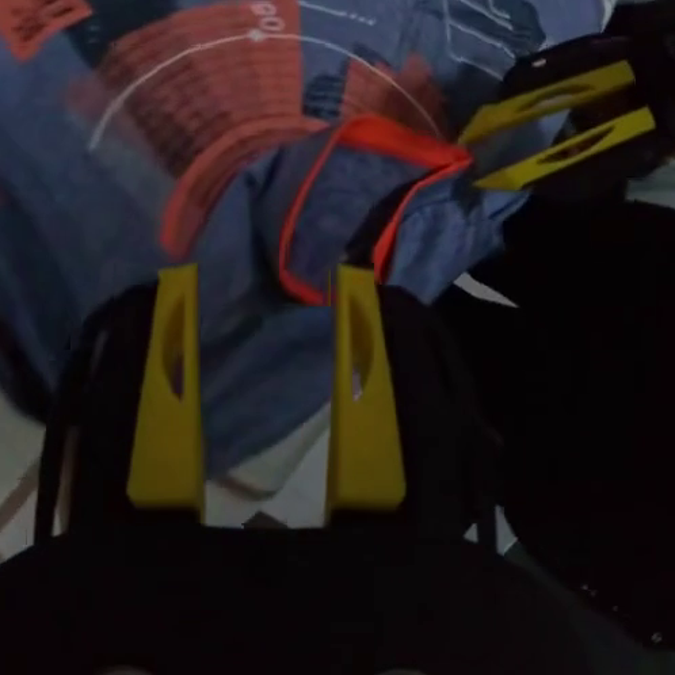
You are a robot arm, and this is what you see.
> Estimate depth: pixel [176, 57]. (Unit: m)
It's roughly 0.168 m from the lens.
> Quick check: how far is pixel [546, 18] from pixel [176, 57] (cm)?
Just about 39.9 cm.
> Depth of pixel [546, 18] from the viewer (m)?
Roughly 0.296 m.
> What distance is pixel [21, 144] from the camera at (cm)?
Estimated at 13.9 cm.
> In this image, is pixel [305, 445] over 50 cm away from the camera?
No
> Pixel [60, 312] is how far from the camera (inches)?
About 7.0 in.
